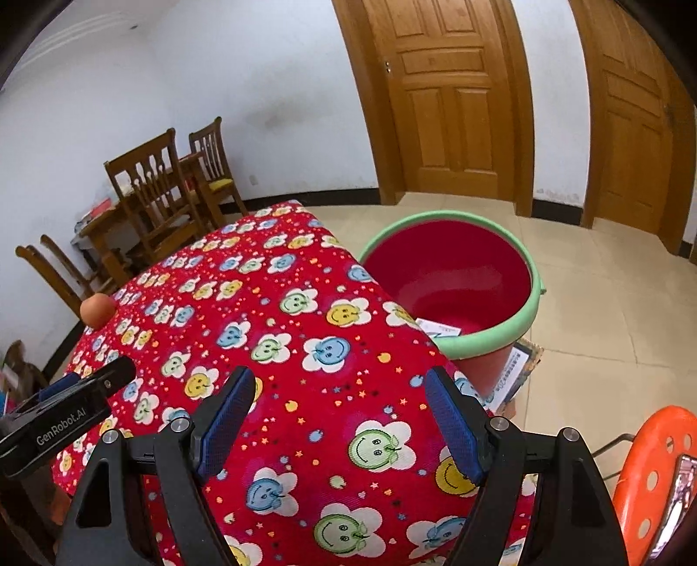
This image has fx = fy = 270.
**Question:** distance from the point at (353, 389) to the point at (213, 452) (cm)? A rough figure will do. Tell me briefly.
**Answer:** ~12 cm

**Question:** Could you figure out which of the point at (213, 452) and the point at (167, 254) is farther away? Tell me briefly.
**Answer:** It would be the point at (167, 254).

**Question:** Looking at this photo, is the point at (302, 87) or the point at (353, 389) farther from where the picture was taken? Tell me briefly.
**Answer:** The farther one is the point at (302, 87).

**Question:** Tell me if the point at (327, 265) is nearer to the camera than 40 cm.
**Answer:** Yes

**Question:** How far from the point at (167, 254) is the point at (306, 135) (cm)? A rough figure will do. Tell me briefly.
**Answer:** ~119 cm

